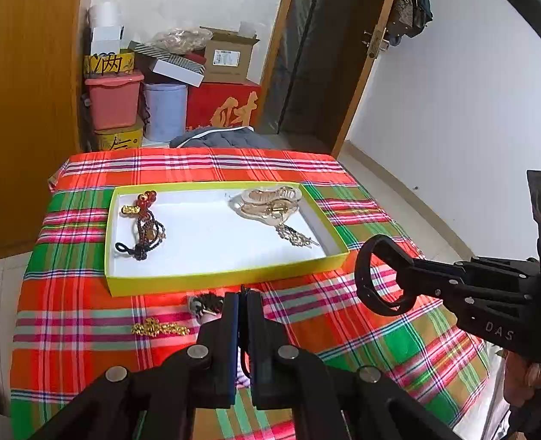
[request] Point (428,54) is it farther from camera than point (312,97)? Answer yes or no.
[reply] no
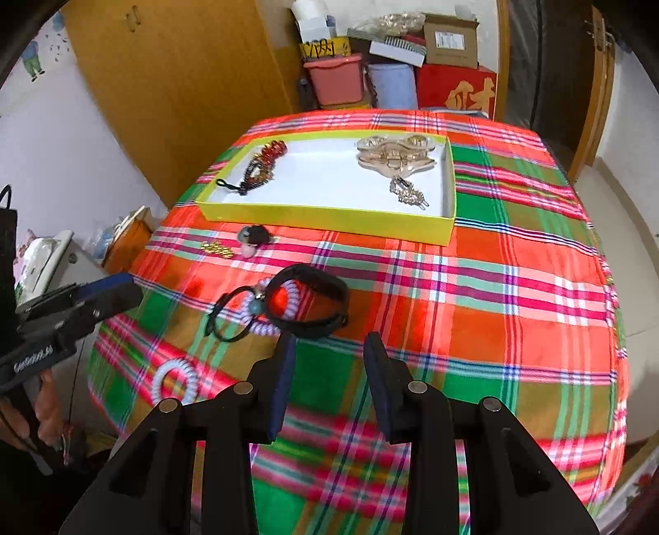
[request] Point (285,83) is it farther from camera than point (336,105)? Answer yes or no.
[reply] no
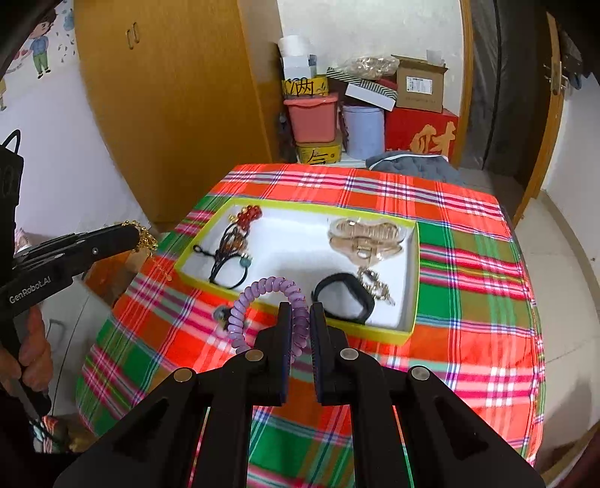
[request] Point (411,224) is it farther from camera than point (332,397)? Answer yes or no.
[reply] yes
